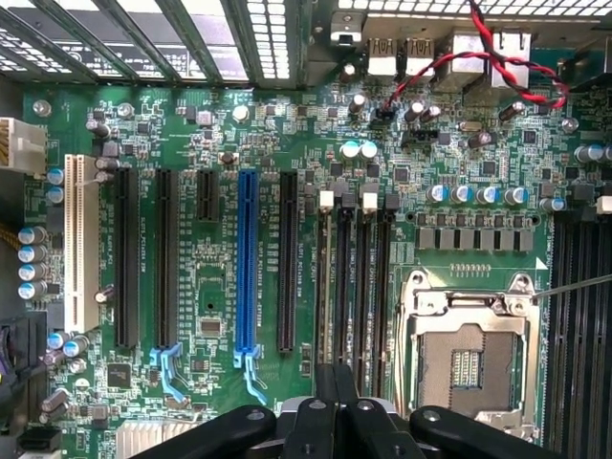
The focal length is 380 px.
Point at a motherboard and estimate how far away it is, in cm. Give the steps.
Pixel: (232, 239)
Edge pixels: (25, 273), (550, 264)
Size in pixels = sqrt((550 - 25)^2 + (273 - 264)^2) = 525 px
Real size: about 27.3 cm
Depth = focal length * real size / size in pixels = 380 * 27.3 / 525 = 19.8 cm
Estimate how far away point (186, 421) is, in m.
0.199
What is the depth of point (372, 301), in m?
0.198
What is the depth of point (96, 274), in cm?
19.1
